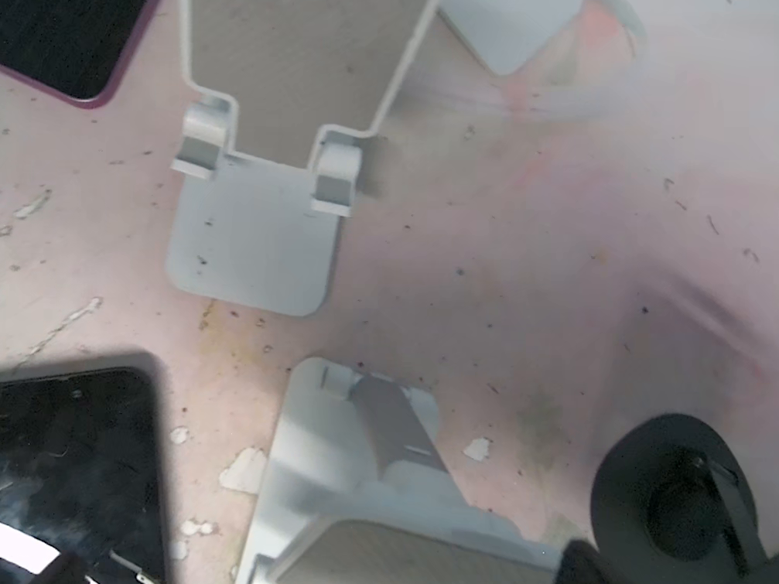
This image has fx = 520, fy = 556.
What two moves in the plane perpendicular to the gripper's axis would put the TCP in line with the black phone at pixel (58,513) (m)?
In the end effector's frame, pointing the fingers straight at the black phone at pixel (58,513) calls for a shift of 0.097 m left and 0.079 m down.
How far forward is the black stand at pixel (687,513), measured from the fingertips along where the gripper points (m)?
Estimated 0.106 m.
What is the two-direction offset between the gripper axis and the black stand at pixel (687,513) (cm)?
Move the gripper 17.3 cm right and 11.2 cm down.
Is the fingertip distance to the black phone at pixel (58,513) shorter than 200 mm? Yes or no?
yes
